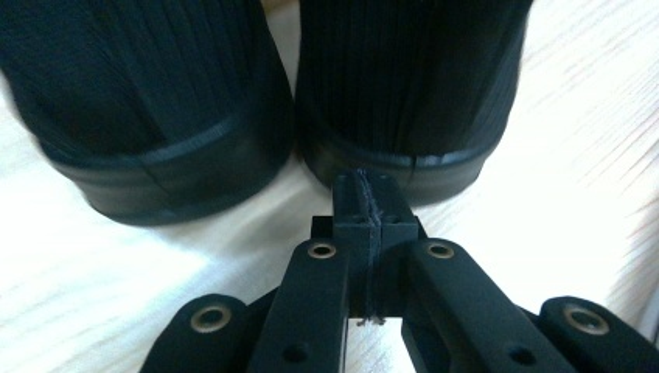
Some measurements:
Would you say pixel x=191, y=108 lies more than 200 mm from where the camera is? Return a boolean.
false

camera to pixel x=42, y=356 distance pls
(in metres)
0.122 m

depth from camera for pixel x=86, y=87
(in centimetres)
8.8 cm

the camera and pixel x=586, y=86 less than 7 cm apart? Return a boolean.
false

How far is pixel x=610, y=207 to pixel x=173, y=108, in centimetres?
17.1 cm

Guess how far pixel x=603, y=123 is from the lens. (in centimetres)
15.3 cm

